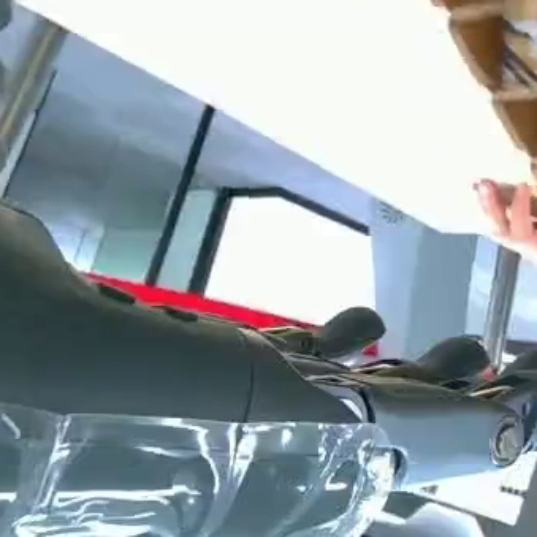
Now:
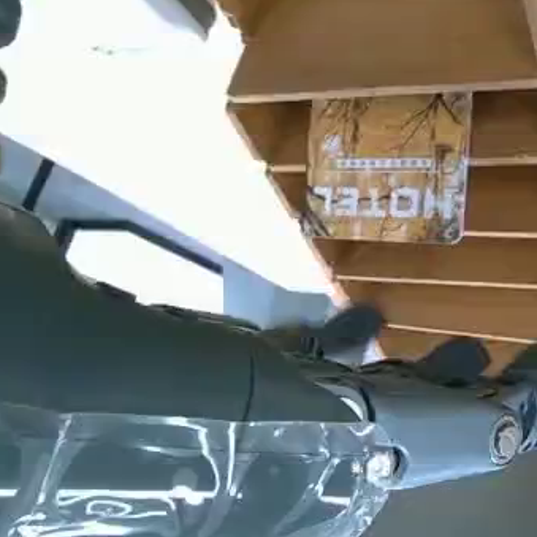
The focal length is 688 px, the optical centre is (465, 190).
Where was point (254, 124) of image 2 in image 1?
out of view
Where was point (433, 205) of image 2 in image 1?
out of view
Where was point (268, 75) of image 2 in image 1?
out of view
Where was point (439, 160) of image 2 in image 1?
out of view
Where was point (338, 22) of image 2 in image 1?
out of view
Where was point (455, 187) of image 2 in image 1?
out of view
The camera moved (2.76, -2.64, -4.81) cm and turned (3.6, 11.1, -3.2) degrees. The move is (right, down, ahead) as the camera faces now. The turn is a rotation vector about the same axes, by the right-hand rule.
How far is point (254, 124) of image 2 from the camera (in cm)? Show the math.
Match in image 1: out of view, so can't triangulate
Depth ≈ 20.6 cm
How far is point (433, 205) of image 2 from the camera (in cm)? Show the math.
Match in image 1: out of view, so can't triangulate
Depth ≈ 18.4 cm
